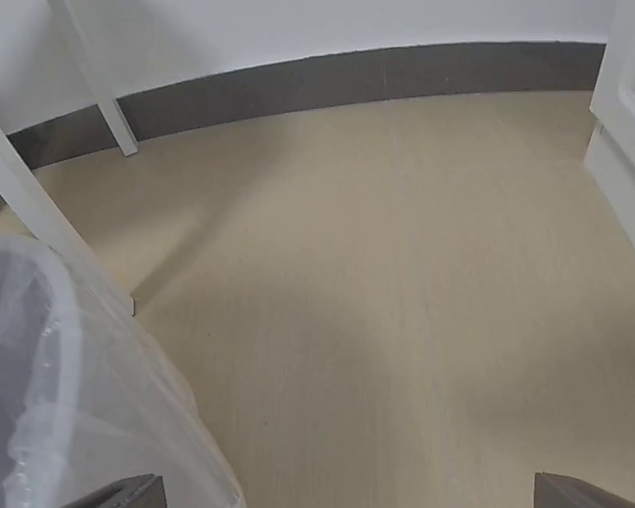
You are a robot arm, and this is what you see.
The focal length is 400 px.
At what distance from the camera does pixel (288,436) appear, in cm? Answer: The depth is 33.7 cm.
Is the separation between pixel (326,443) and the camera under 76 cm? Return a boolean. Answer: true
Does pixel (525,157) lie farther from the camera than pixel (189,337)? Return a boolean. Answer: true
Tell me the distance between pixel (78,415) and pixel (184,266). [cm] Answer: Looks like 38.4 cm.
how much deeper in the frame is pixel (83,58) than pixel (78,415)
[cm] Answer: Close to 42.7 cm.
What's the z-distance of pixel (184,266) from the camera, in cm? Answer: It's roughly 49.4 cm from the lens.
